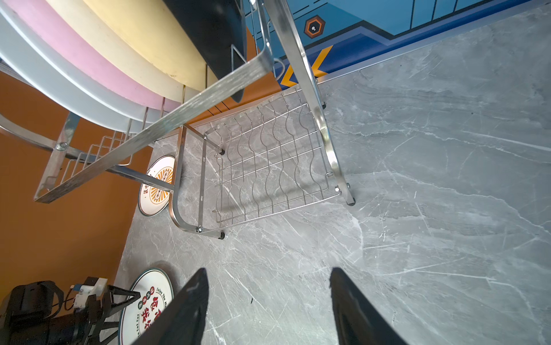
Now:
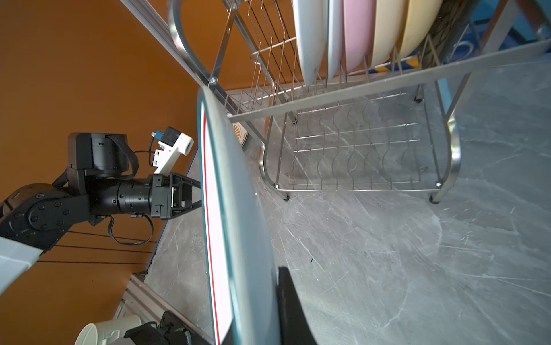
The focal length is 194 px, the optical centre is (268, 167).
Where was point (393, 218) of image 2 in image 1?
[319, 231]
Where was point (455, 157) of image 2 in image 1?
[333, 161]
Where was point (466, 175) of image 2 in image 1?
[372, 169]
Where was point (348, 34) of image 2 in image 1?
[103, 83]
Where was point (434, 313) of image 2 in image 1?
hidden
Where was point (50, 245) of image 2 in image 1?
moved
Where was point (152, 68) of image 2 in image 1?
hidden
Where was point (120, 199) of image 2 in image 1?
moved
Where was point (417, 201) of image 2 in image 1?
[337, 206]
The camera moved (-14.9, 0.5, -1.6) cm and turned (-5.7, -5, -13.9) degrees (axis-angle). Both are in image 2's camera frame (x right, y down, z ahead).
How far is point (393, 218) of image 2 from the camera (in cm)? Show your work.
Match in image 1: (319, 231)
Lens distortion: small
Corrected for the turn = (319, 231) rotated by (5.7, 5, 13.9) degrees = (321, 224)
Parallax in x = 321 - 393 = -72 px
Pixels from centre = 321 - 268 = 53 px
Depth = (focal length * move right - pixels from centre * move ahead) / parallax = (194 * (-14.9) - 53 * (-1.6)) / (-72) = (-2890.6 - (-84.8)) / (-72) = -2805.8 / (-72) = 39.0 cm
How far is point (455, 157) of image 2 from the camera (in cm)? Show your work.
Match in image 1: (333, 161)
Lens distortion: small
Corrected for the turn = (333, 161) rotated by (5.7, 5, 13.9) degrees = (354, 160)
Parallax in x = 354 - 455 = -101 px
Pixels from centre = 354 - 268 = 86 px
Depth = (focal length * move right - pixels from centre * move ahead) / parallax = (194 * (-14.9) - 86 * (-1.6)) / (-101) = (-2890.6 - (-137.6)) / (-101) = -2753 / (-101) = 27.3 cm
